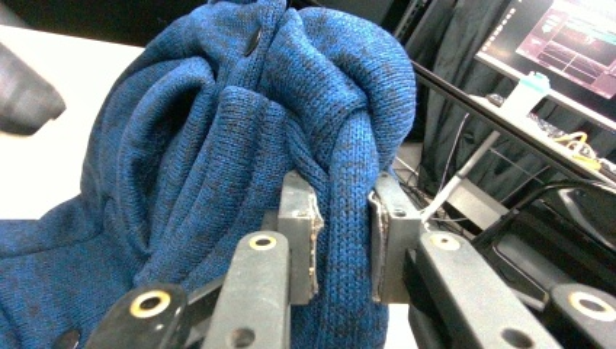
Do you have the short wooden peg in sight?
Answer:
Nope.
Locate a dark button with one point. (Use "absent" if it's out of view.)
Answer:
(253,42)
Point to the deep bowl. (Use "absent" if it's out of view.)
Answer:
absent
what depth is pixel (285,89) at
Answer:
Approximately 4.1 inches.
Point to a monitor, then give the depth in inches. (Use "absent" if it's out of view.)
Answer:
(574,37), 46.1 inches
